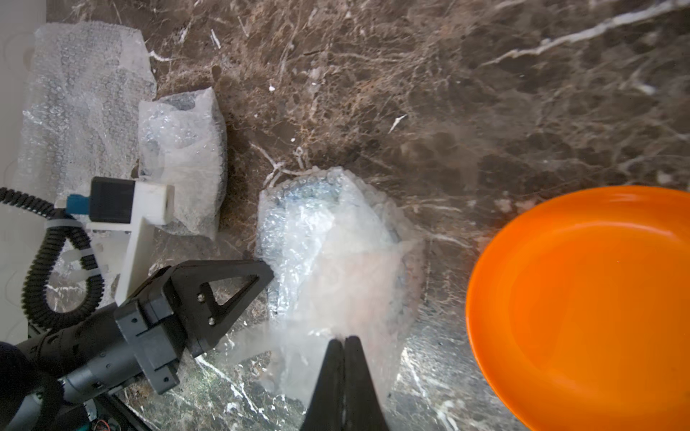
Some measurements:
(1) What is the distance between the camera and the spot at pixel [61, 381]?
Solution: 6.4 inches
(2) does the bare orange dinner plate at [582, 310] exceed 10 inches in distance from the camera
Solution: nope
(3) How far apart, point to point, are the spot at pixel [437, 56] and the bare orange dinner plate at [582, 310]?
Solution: 7.4 inches
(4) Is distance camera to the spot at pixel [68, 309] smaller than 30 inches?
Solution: yep
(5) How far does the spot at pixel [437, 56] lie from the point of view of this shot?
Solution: 7.2 inches
